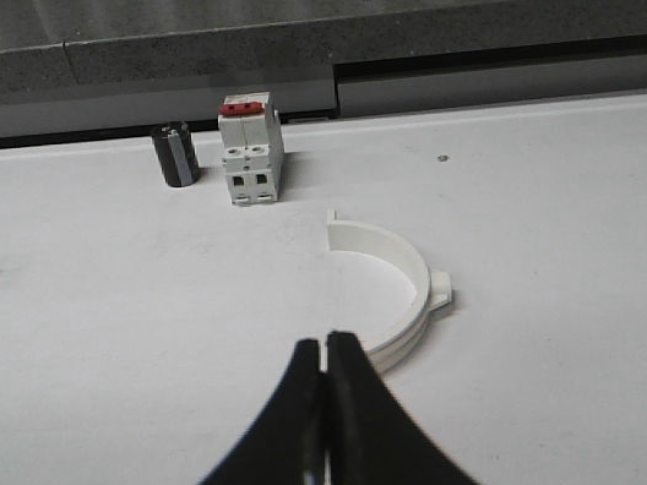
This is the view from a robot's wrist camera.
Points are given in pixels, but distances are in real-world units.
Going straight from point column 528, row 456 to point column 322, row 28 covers 36 centimetres.
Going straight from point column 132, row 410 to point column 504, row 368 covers 19 centimetres.
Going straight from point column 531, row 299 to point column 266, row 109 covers 23 centimetres.
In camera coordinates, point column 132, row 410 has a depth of 31 centimetres.
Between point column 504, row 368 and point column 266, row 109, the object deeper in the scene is point column 266, row 109.
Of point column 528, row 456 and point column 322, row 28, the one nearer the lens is point column 528, row 456.
